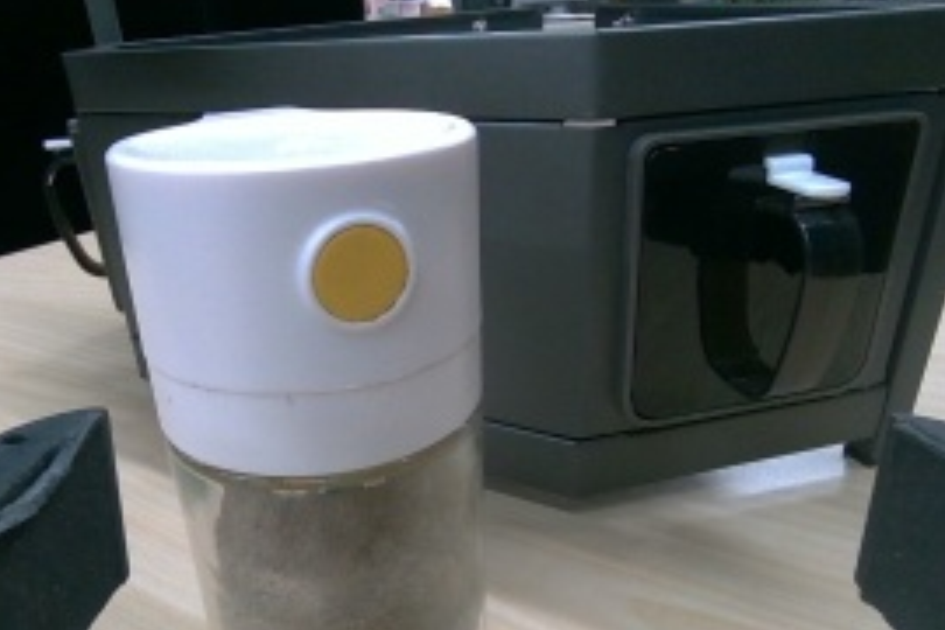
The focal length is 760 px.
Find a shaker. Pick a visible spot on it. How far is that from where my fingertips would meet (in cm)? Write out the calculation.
Where the fingertips would meet: pixel (475, 426), depth ≈ 11.2 cm
Shaker: pixel (299, 211), depth ≈ 9.9 cm
Ahead = object depth - fingertip depth = 9.9 - 11.2 = -1.3 cm
Right of the fingertips ≈ -2.4 cm
Down from the fingertips ≈ -2.9 cm
Distance = √(ahead² + right² + down²) = √((-1.3)² + (-2.4)² + (-2.9)²) = 4.0 cm
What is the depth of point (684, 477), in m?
0.253
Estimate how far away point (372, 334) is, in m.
0.108
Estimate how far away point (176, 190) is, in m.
0.099
